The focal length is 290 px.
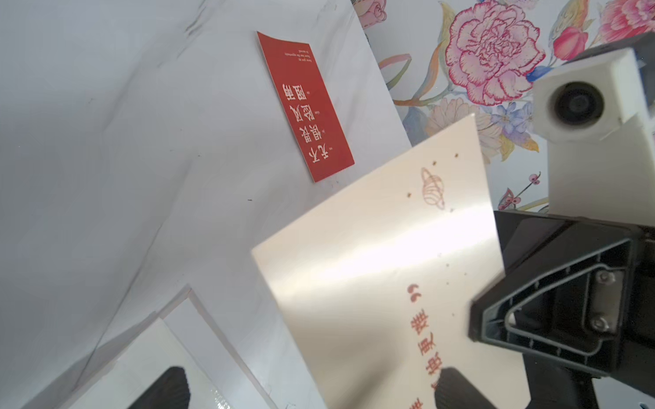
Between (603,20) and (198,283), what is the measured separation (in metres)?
0.60

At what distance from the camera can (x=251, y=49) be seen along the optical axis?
0.28 metres

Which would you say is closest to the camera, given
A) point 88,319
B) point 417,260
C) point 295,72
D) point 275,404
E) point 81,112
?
point 417,260

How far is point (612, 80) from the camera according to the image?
0.13 metres

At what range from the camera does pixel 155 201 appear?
174 mm

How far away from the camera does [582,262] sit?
12.7 centimetres

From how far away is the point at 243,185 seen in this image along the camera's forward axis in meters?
0.23

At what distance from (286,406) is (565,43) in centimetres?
58.4

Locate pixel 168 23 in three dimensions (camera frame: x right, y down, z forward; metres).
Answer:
(-0.115, -0.122, 0.218)

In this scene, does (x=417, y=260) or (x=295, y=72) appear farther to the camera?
(x=295, y=72)

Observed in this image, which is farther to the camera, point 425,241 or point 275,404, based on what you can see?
point 275,404

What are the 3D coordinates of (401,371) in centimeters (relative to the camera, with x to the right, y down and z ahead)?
(2.6, 5.5, 10.2)

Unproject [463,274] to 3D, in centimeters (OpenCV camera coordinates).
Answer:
(5.3, 2.6, 11.6)

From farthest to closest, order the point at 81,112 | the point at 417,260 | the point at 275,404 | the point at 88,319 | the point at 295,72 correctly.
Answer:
the point at 295,72 → the point at 275,404 → the point at 81,112 → the point at 88,319 → the point at 417,260

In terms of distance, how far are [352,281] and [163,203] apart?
0.14 meters

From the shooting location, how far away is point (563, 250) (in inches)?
5.07

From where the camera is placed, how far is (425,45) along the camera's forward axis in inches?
21.38

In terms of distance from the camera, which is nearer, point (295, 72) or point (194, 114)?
point (194, 114)

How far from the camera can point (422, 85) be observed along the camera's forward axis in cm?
57.0

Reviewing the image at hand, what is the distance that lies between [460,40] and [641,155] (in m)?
0.46

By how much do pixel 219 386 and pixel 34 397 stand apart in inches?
3.27

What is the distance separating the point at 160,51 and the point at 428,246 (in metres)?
0.21

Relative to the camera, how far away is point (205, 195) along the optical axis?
200 mm
